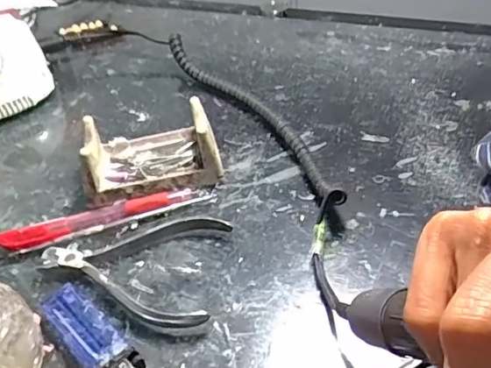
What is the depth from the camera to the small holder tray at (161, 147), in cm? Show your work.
Edges: (82, 161), (215, 138)
True size parallel to the image plane ~ 10.2 cm
Size in the image = sqrt((215 - 82)**2 + (161 - 138)**2) = 135 px
Focal length ~ 530 px
Depth = focal length * true size / size in the image = 530 * 10.2 / 135 = 40.0 cm
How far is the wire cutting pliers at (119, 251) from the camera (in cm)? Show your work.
Edges: (40, 268), (232, 226)
True size parallel to the image plane ~ 12.3 cm
Size in the image = sqrt((232 - 40)**2 + (268 - 226)**2) = 197 px
Depth = focal length * true size / size in the image = 530 * 12.3 / 197 = 33.1 cm
